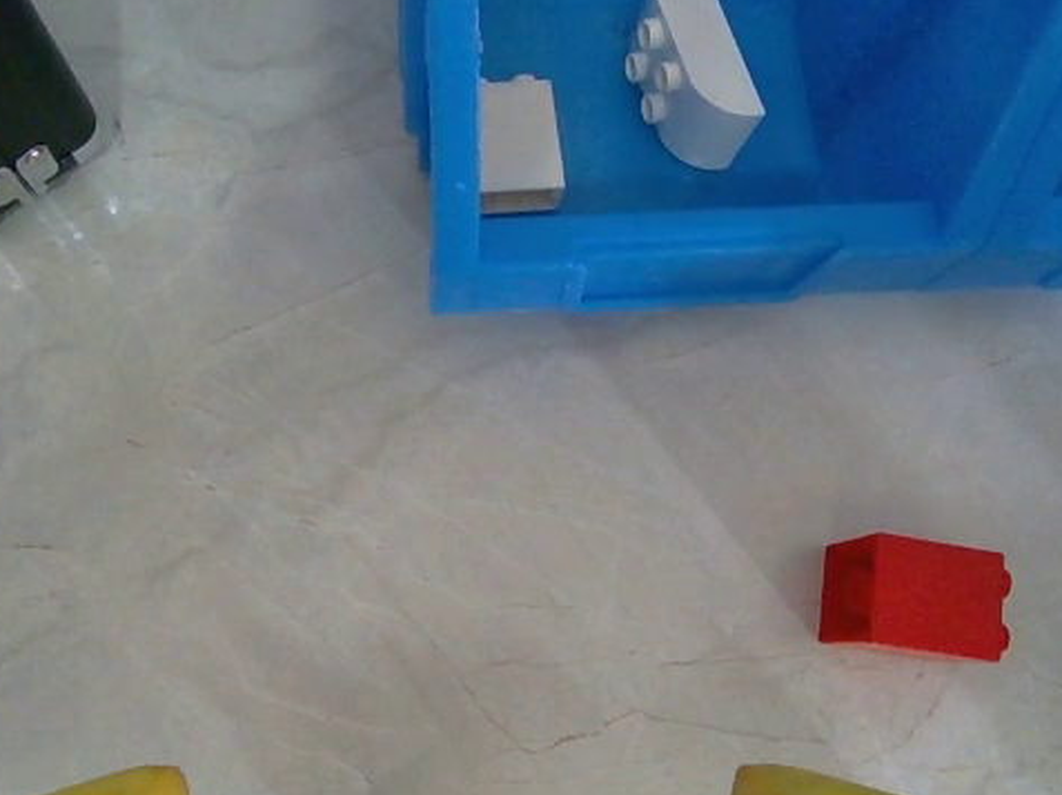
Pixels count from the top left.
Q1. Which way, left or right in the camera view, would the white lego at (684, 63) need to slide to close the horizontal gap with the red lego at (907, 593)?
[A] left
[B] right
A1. B

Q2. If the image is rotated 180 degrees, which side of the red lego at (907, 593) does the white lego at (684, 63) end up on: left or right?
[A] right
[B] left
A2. A

